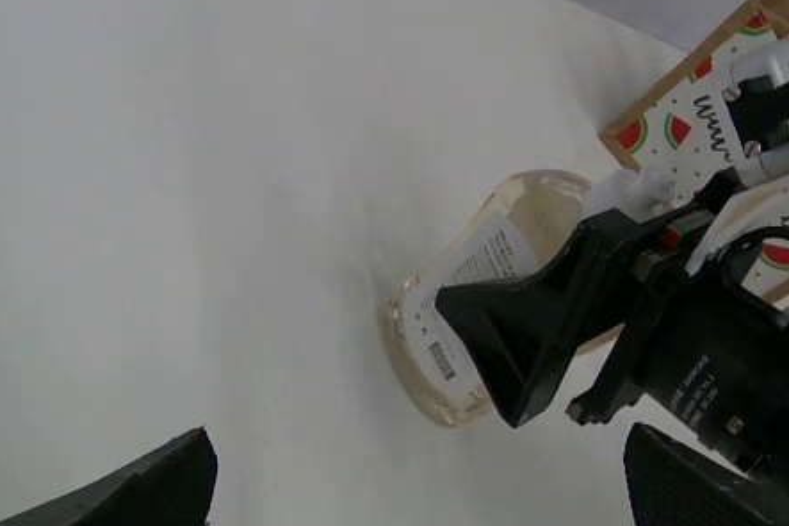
[INFO] forward distance from the gripper tips along the approach axis to the white bottle near 536,207: 163 mm
[INFO] lateral correction for the white bottle near 536,207: right
